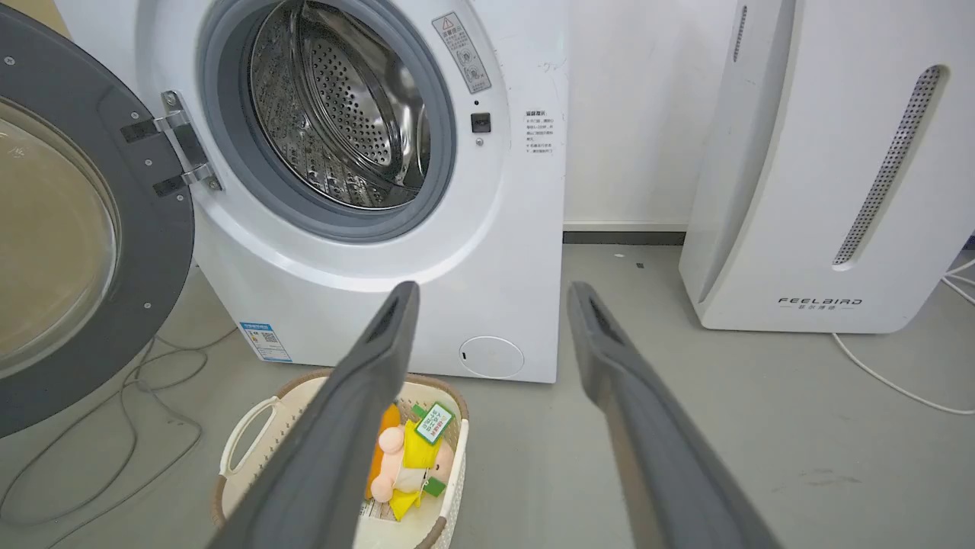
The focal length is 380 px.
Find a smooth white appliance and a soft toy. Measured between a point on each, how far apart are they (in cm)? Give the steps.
Smooth white appliance: at (831, 227), depth ~ 57.8 cm
Soft toy: at (417, 460), depth ~ 51.8 cm
Gap in the image plane ~ 72.3 cm
Depth gap = 57.8 - 51.8 = 6.0 cm
Straight-line distance = sqrt(gap in the image plane**2 + depth gap**2) = sqrt(72.3**2 + 6.0**2) = 72.5 cm
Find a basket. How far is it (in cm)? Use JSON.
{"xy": [414, 528], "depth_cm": 51.1}
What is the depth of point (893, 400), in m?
0.60
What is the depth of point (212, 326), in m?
0.95
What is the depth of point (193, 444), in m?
0.68
